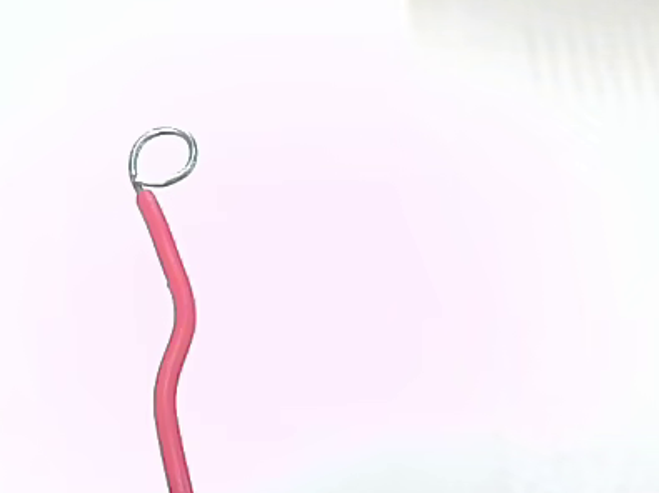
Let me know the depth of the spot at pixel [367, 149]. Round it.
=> 27 cm
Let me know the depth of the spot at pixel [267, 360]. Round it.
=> 25 cm
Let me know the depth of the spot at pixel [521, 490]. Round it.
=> 23 cm
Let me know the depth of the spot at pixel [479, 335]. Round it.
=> 25 cm
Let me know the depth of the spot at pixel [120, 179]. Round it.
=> 27 cm
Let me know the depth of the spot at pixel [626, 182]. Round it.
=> 26 cm
